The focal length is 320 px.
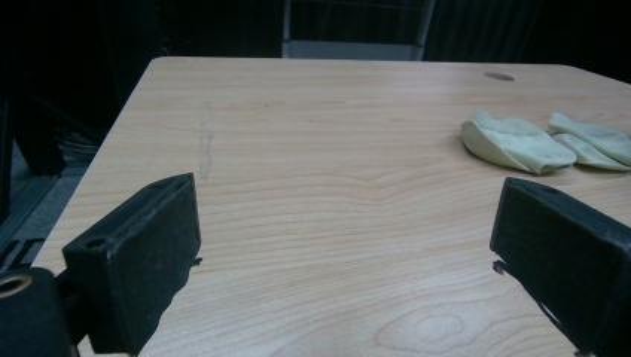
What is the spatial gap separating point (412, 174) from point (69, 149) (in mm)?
1175

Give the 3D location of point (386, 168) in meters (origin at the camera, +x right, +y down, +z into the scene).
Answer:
(0.057, -0.008, 0.264)

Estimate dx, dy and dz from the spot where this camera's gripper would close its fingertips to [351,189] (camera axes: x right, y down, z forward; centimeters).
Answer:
(1.7, 0.0, 12.2)

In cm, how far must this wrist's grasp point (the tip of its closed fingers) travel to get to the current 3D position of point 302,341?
6.9

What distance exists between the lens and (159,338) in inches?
5.27

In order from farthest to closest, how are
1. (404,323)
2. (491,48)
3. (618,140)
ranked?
(491,48) > (618,140) > (404,323)

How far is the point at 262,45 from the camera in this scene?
135.8 cm

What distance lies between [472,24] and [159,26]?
1320mm

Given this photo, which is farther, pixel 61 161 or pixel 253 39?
pixel 253 39

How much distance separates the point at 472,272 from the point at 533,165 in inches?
5.71

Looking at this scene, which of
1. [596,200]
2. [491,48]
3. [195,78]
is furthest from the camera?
[491,48]

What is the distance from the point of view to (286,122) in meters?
0.325

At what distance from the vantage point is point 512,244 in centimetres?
8.4

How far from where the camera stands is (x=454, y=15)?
4.641ft

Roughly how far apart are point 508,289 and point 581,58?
1431 mm

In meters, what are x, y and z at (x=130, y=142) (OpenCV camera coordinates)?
(-0.154, -0.031, 0.267)

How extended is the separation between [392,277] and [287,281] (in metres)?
0.055

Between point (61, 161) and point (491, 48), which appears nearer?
point (61, 161)

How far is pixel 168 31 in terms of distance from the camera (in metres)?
1.297

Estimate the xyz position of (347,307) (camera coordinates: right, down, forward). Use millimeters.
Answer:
(15, 61, 154)

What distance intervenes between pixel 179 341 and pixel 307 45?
1.430 m

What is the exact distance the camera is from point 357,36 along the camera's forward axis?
1.424 metres

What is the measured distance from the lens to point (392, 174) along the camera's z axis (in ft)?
0.845

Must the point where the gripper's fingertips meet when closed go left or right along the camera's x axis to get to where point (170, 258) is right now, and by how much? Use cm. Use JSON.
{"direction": "left", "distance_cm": 4.3}

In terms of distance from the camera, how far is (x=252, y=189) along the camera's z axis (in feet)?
0.743

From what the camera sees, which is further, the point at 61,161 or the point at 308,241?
the point at 61,161

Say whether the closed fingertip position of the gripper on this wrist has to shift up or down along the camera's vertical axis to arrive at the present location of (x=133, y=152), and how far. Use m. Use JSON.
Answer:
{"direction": "up", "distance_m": 0.028}
